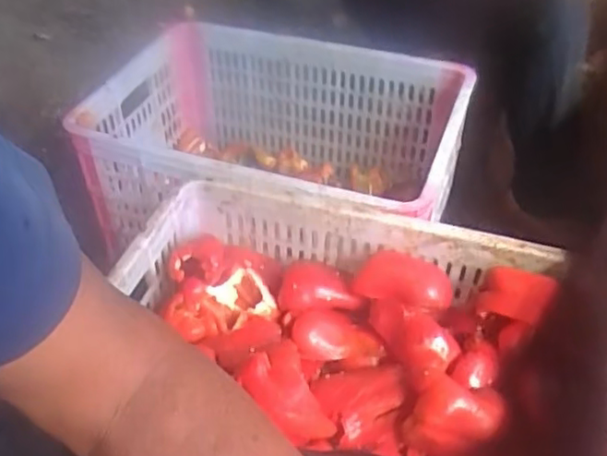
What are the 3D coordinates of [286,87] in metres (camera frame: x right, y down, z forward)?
(-0.029, -0.240, 1.085)

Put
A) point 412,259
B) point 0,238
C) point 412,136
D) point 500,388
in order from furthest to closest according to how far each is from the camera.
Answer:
point 412,136, point 412,259, point 500,388, point 0,238

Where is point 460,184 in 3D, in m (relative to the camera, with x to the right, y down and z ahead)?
(0.295, -0.083, 1.211)

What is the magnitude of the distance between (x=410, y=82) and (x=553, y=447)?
0.574 meters

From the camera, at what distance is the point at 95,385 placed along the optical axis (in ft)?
0.972

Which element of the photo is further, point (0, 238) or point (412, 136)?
point (412, 136)

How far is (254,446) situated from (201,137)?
3.089ft

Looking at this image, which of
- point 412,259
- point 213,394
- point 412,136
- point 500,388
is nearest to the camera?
point 213,394

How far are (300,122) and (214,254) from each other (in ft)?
1.571

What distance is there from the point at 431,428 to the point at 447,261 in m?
0.213

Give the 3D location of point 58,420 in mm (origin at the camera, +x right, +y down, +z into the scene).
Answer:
(-118, 93, 306)

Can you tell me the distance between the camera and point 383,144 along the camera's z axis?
43.38 inches

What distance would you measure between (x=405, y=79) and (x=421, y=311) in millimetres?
428

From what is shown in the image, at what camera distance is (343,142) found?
1134 mm

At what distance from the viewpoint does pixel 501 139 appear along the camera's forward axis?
110.9 centimetres

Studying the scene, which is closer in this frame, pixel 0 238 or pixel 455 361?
pixel 0 238

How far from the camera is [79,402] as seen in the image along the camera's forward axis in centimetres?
29.5

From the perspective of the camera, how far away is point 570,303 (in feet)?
2.249

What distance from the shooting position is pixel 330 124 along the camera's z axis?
112.4 centimetres

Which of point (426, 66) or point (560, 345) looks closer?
point (560, 345)

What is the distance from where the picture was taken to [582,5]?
815mm

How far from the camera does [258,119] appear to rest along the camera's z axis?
1188 millimetres

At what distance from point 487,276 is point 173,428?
1.623 feet
